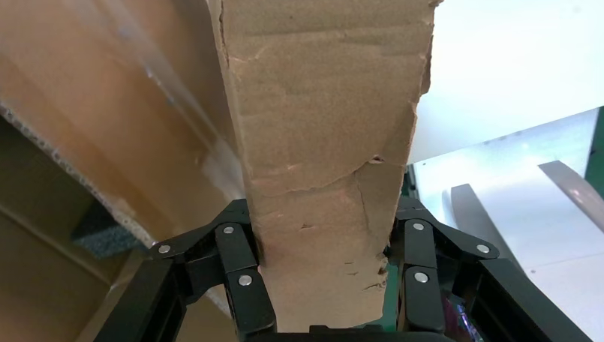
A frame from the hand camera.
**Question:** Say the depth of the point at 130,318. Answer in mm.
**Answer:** 83 millimetres, roughly.

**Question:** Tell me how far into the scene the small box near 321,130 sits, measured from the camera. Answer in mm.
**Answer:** Approximately 99 millimetres.

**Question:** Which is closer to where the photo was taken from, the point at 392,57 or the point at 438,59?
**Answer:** The point at 392,57 is nearer the lens.

